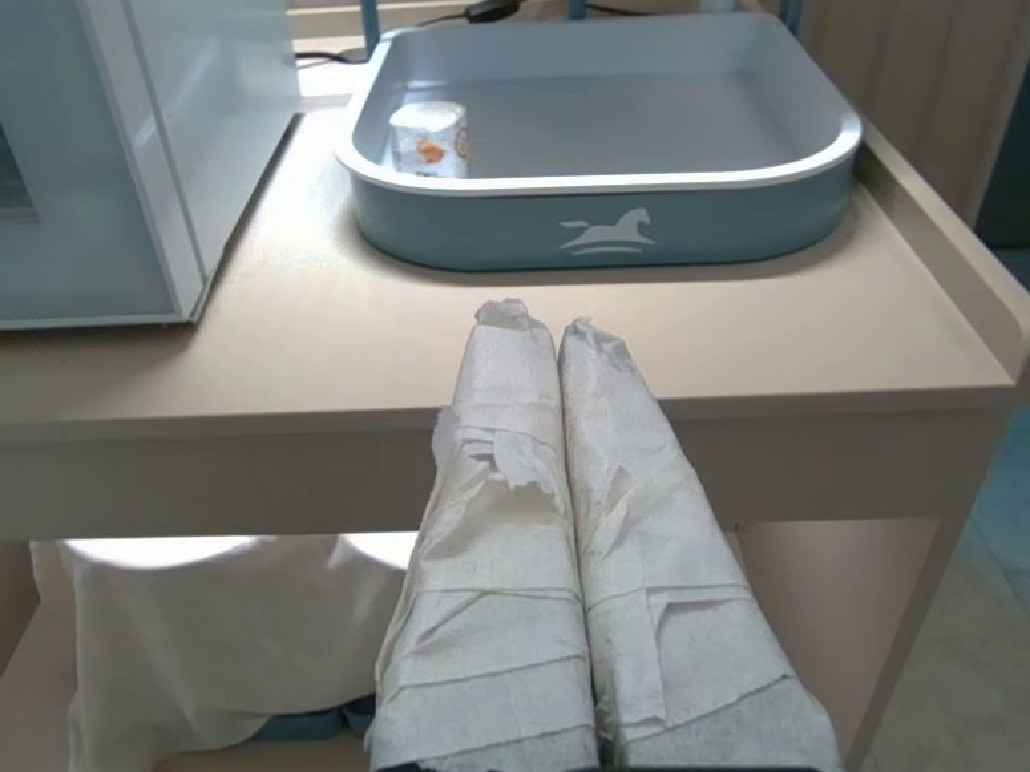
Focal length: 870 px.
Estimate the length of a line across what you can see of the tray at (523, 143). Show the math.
True size ≈ 33.4 cm
Endpoints: (336, 150), (861, 133)
Apparent size = √((861 - 336)² + (150 - 133)²) = 525 px
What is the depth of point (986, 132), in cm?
104.9
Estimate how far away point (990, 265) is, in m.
0.464
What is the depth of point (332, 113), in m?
0.774
